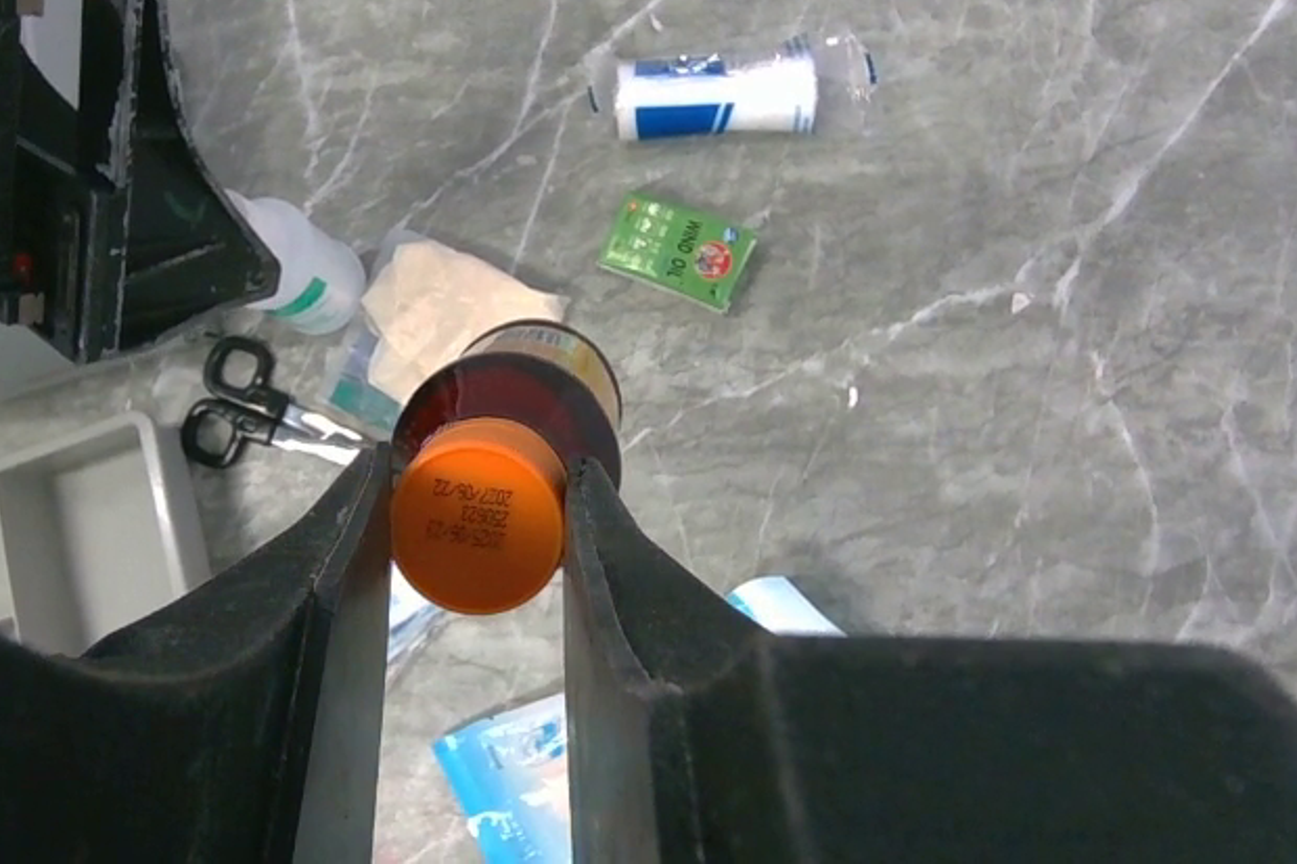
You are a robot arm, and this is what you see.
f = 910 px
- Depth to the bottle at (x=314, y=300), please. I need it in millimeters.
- Approx. 385 millimeters
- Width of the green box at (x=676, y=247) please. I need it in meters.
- Approx. 0.033 meters
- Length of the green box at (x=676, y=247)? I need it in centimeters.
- Approx. 5.6 centimeters
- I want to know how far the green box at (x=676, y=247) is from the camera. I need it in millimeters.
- Approx. 372 millimeters
